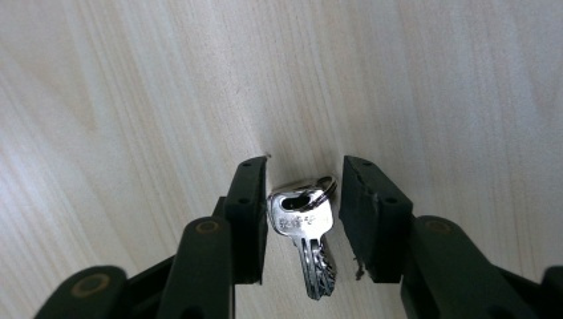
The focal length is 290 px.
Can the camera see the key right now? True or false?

True

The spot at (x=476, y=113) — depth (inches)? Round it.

4 inches

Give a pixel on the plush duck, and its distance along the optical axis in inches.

Not visible

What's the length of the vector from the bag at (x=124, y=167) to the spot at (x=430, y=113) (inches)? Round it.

Not in frame

